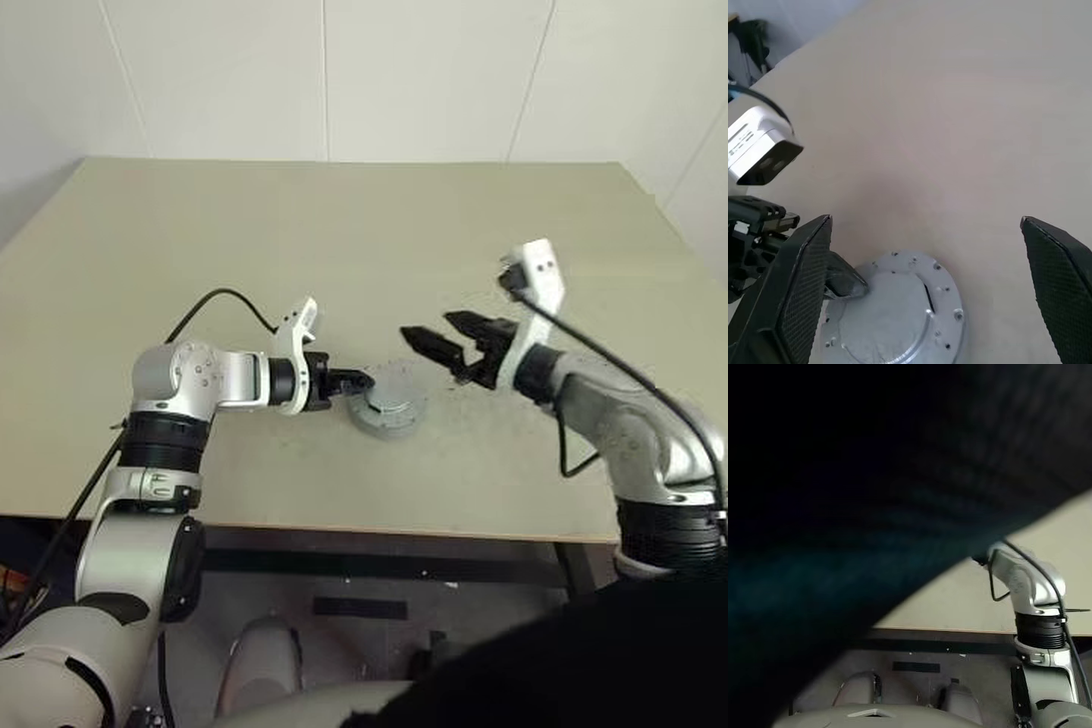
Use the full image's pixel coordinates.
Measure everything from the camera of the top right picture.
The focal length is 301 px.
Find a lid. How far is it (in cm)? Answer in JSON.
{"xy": [896, 311], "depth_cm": 17.4}
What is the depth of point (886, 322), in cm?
17.1
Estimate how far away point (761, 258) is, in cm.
17.9
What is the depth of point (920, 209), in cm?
26.5
